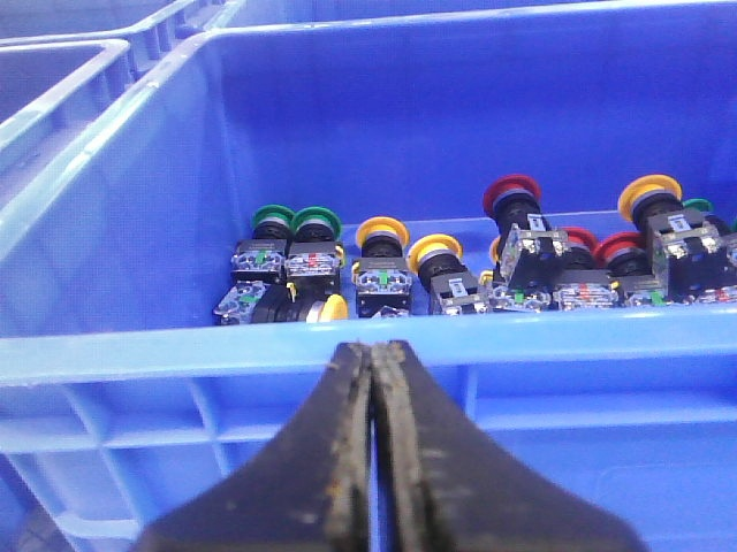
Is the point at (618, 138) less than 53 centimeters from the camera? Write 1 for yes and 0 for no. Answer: 1
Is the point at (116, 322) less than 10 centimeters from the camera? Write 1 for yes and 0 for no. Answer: 0
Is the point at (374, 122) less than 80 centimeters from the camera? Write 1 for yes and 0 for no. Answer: 1
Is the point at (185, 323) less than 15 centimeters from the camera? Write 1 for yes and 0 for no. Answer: 0
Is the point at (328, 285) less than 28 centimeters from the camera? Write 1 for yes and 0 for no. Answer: 0
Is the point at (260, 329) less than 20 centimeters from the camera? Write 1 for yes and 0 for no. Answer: 1
